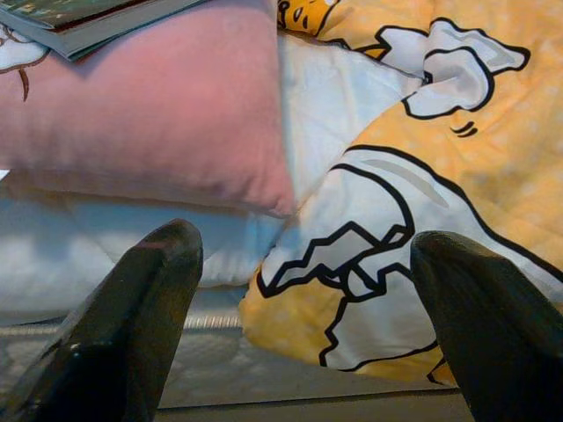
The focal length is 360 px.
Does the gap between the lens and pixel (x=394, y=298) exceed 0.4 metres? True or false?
False.
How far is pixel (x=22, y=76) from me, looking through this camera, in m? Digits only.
0.203
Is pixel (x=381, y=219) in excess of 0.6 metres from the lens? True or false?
False.
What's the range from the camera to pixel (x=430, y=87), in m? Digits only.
0.368
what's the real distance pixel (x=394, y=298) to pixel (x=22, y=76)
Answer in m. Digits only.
0.291
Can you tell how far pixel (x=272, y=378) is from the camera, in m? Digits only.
0.397
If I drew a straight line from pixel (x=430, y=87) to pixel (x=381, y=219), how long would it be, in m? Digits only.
0.181
